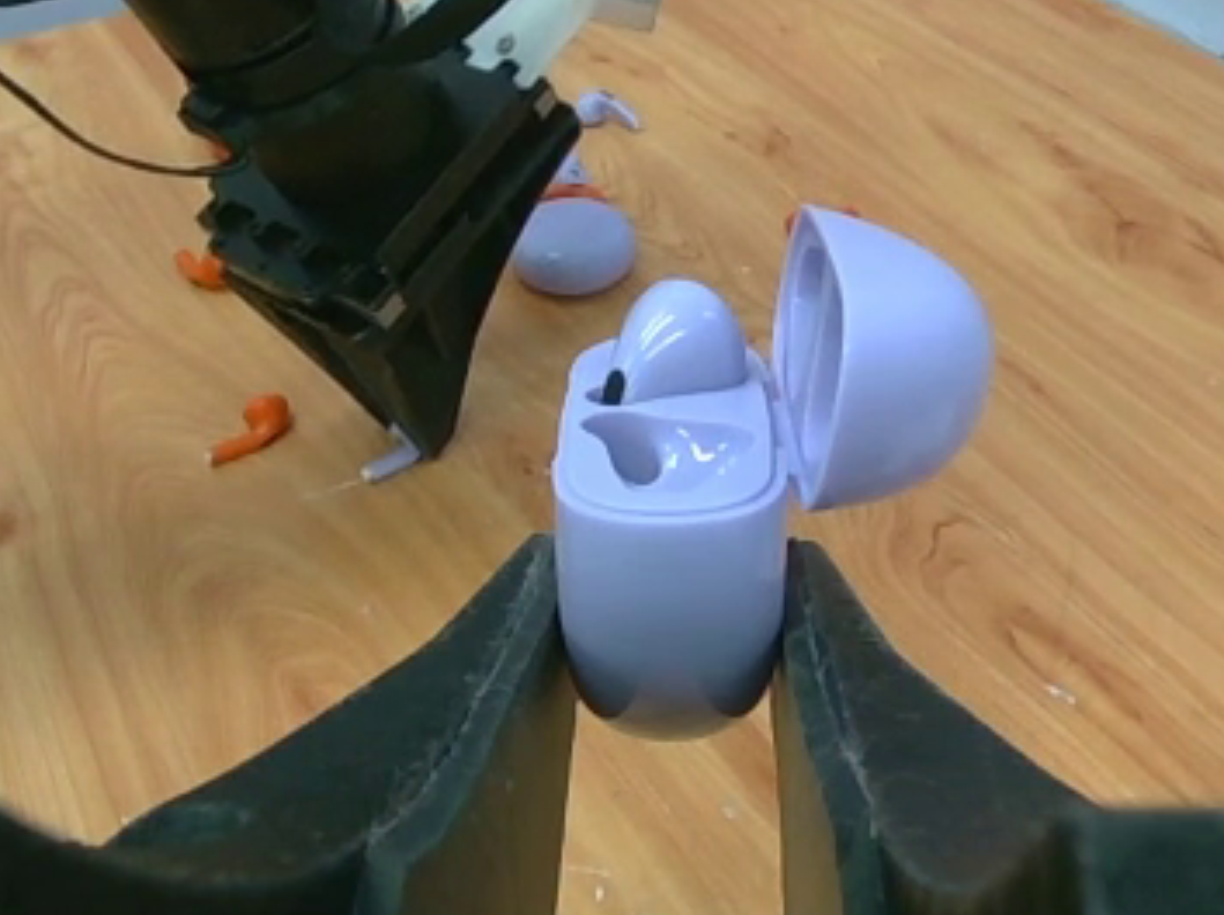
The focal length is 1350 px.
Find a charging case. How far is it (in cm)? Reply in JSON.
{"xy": [681, 490], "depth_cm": 11.2}
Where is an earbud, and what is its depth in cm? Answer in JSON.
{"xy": [681, 344], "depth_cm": 13.1}
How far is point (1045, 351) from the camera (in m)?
0.506
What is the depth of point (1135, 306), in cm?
52.9
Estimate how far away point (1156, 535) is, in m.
0.436
